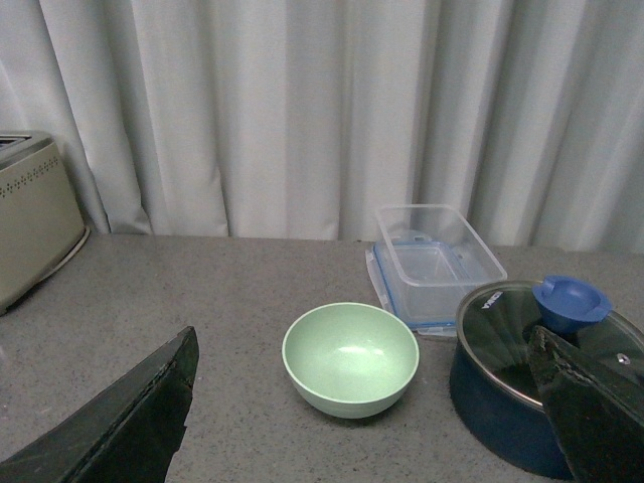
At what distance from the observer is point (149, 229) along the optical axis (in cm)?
72.0

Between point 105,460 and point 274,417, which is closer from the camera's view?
point 105,460

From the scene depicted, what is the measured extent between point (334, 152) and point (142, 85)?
300mm

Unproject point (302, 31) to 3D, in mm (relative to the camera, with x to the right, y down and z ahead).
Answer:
(-26, -283, 525)

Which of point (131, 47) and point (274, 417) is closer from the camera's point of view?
point (274, 417)

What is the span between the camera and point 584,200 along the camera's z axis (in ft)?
2.141

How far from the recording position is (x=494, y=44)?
533 mm

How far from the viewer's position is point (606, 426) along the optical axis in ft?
0.251

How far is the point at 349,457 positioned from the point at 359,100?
1.538ft

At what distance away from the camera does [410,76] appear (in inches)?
21.86

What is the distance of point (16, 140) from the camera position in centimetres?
58.5

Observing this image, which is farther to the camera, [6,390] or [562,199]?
[562,199]

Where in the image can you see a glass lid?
(502, 338)

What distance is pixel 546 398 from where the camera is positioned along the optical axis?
0.305ft

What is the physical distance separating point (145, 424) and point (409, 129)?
0.582 meters

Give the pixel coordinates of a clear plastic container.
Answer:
(437, 260)

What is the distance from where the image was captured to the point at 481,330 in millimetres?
389

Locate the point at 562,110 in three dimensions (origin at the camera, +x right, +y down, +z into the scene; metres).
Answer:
(0.351, -0.199, 0.580)

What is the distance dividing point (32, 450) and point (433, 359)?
451mm
